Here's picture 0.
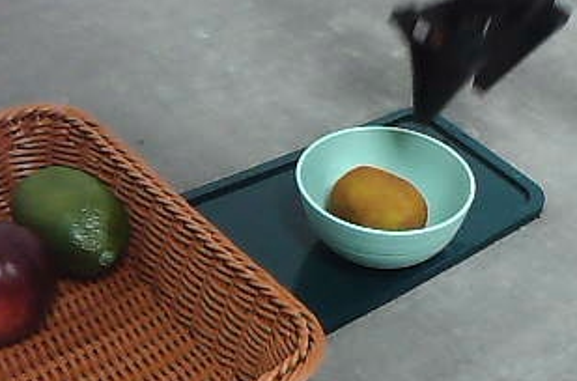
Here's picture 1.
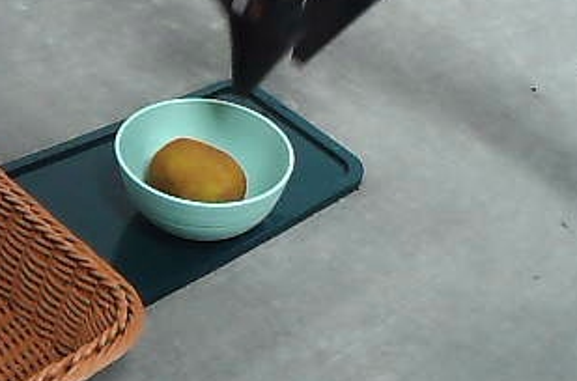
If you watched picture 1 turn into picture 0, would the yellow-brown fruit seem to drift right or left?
right
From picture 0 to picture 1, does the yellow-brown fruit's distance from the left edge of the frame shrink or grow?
shrink
